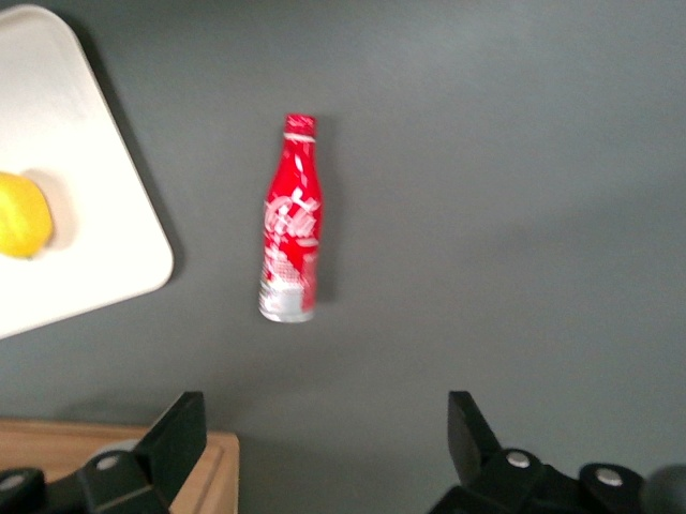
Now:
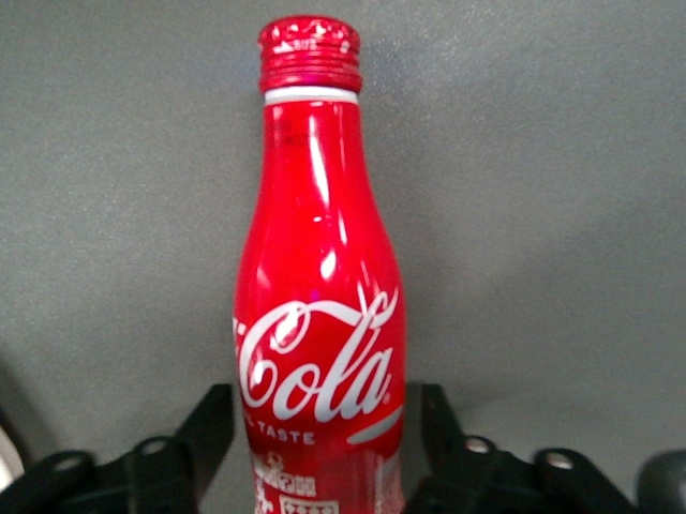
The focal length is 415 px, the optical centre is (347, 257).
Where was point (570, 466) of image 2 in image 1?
on the gripper
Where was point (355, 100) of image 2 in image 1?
[314, 141]
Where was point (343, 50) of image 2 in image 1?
[311, 127]
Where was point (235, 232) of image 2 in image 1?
[267, 181]
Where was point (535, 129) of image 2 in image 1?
[381, 158]
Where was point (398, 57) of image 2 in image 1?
[334, 126]
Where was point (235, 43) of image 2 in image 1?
[276, 113]
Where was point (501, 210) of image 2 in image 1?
[366, 186]
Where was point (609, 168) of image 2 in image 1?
[407, 176]
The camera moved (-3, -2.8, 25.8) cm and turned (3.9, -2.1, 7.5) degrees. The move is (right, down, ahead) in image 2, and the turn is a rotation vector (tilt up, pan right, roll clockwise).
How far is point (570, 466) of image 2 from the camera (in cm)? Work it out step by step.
Match in image 1: it moves with the camera, so can't triangulate
Estimated depth ≈ 9.1 cm
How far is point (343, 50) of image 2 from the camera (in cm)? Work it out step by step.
Match in image 1: (311, 127)
Lens distortion: small
Without the rotation = (311, 127) rotated by (-3.9, 2.1, -7.5) degrees = (312, 162)
Shift in y = 162 - 50 = 112 px
Pixels from centre = 162 - 257 = -95 px
Depth = (focal length × move down - pixels from centre × move ahead) / shift = (415 × (-2.8) - (-95) × 25.8) / 112 = (-1162 - (-2451)) / 112 = 1289 / 112 = 11.5 cm
